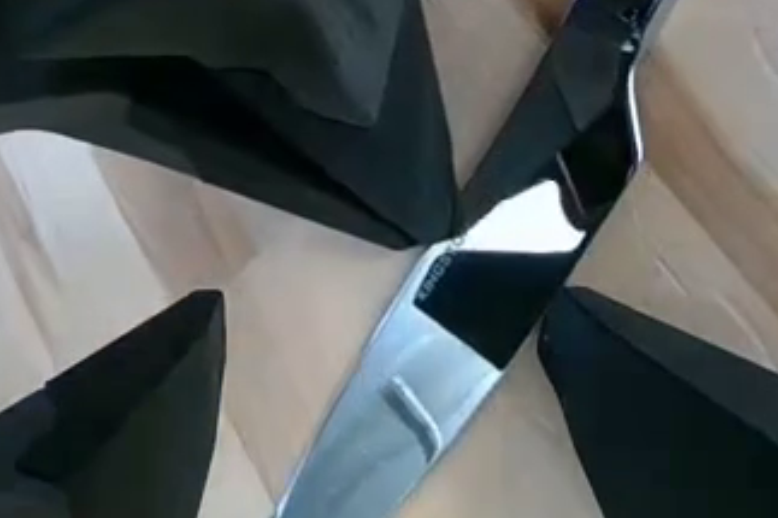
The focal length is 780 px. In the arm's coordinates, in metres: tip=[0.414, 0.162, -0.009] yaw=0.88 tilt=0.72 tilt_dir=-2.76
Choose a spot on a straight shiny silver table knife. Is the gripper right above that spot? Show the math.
Straight shiny silver table knife: pixel (567, 152)
Going straight down, the gripper lands at: (423, 320)
Offset right in the image ≈ 0.021 m
Offset up in the image ≈ 0.024 m
Image right, in the arm's axes = (cos(yaw), sin(yaw)) = (cos(0.88), sin(0.88)) = (0.637, 0.771)
Image up, in the arm's axes = (-sin(yaw), cos(yaw)) = (-0.771, 0.637)
Move = offset right × image right + offset up × image up = 0.021 × (0.637, 0.771) + 0.024 × (-0.771, 0.637) = (-0.005, 0.031) m
Goal = tip + move = (0.414, 0.162) + (-0.005, 0.031) = (0.409, 0.193) m
Distance to move = √((-0.005)² + 0.031²) = 0.031 m
Lined up (within 0.02 m)? 0.031 ≥ 0.02, so no
